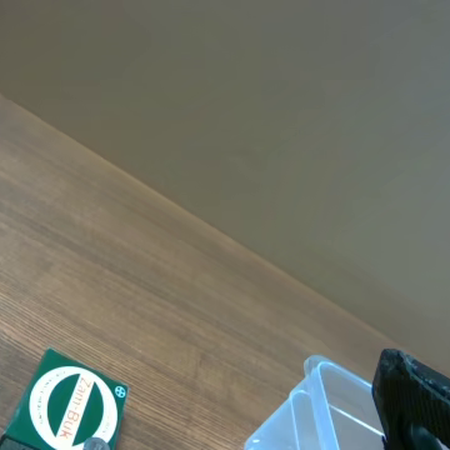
If a printed copy of the photo were rotated by 180 degrees once, where would the container @ [324, 419] be, left or right?
=> left
If the gripper is at the image centre, which way, left or right, must it move in the image to reach the green box @ [71, 406]?
=> left
